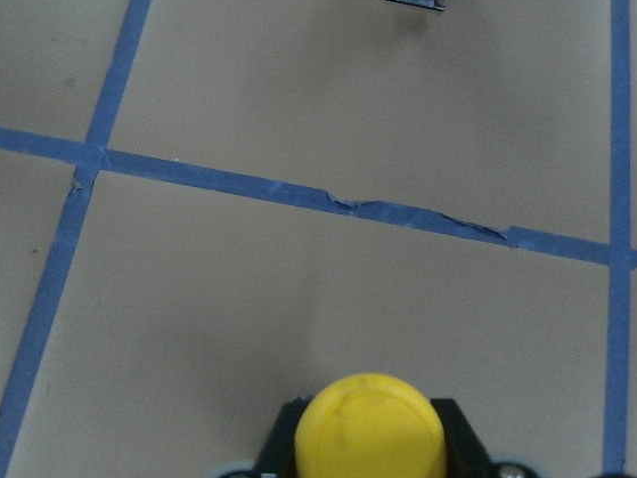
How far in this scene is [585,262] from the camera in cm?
23.3

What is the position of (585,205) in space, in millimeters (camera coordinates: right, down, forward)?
(122, -15, 240)

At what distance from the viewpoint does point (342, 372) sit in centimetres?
21.6

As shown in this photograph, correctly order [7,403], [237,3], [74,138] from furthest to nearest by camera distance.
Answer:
[237,3] > [74,138] > [7,403]

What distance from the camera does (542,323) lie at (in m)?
0.23

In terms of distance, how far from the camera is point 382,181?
0.24 meters

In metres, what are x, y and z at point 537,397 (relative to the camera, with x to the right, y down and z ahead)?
(0.091, 0.066, 0.217)

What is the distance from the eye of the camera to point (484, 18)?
26.1cm

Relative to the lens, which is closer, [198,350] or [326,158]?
[198,350]

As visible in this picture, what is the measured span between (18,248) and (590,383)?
245mm

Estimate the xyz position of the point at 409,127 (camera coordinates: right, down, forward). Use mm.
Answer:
(42, -52, 245)

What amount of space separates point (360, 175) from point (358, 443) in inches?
5.29

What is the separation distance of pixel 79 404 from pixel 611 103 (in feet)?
0.90

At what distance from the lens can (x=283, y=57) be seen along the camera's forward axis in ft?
0.82

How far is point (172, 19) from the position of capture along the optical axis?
252 millimetres

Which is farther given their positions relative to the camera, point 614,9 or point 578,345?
point 614,9

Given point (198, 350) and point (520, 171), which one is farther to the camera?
point (520, 171)

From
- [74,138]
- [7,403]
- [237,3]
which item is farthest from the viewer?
[237,3]

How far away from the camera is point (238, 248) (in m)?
0.23

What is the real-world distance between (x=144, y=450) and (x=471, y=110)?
20.4cm

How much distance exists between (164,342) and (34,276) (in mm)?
61

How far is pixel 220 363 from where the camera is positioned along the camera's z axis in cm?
21.4

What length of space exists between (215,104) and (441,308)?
13.6 cm
